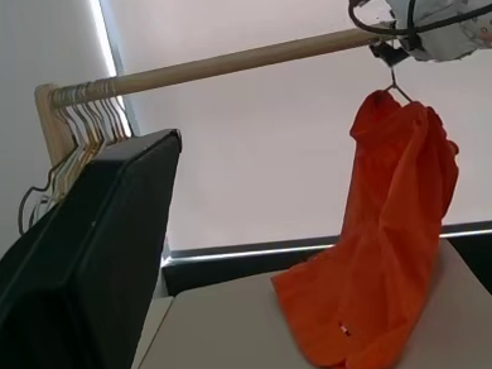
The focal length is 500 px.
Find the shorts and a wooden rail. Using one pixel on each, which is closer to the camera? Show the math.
Shorts: pixel (381, 247), depth ≈ 53.4 cm
Wooden rail: pixel (234, 58), depth ≈ 70.4 cm
Comparison: 53.4 < 70.4
Closer: shorts
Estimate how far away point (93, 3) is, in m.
1.384
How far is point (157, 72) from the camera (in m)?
0.692
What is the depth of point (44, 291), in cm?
6.0
